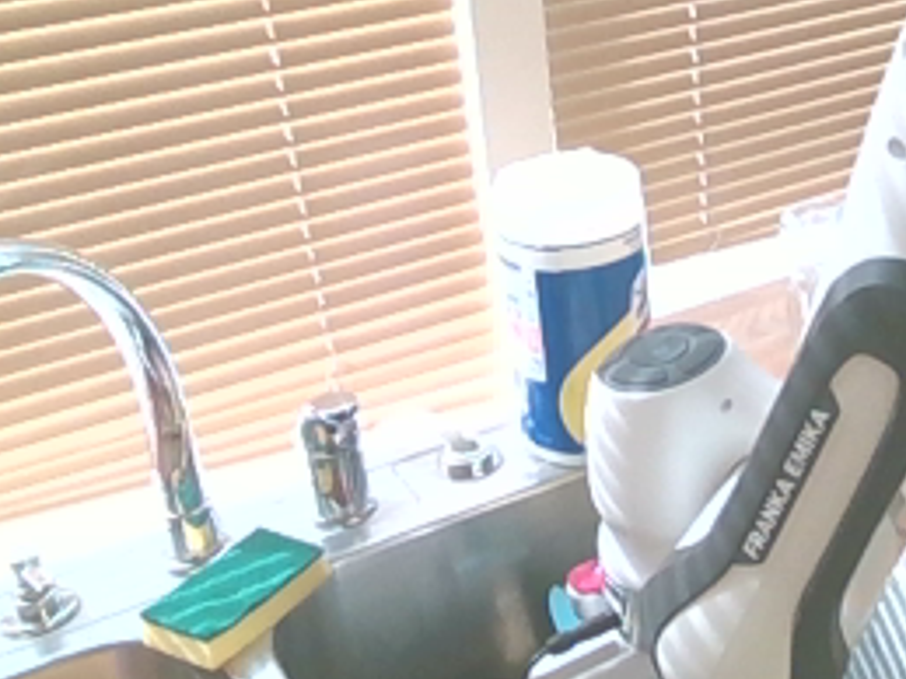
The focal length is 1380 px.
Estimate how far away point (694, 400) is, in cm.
68.4
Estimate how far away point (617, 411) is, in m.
0.695
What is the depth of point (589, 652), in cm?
76.7
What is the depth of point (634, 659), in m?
0.769
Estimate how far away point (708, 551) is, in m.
0.603
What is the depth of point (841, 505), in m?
0.564
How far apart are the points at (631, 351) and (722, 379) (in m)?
0.054
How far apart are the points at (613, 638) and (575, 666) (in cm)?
2.8
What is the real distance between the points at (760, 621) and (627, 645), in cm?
19.7
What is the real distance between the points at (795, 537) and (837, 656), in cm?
6.6
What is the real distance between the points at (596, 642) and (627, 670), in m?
0.023
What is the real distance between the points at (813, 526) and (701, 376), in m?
0.132
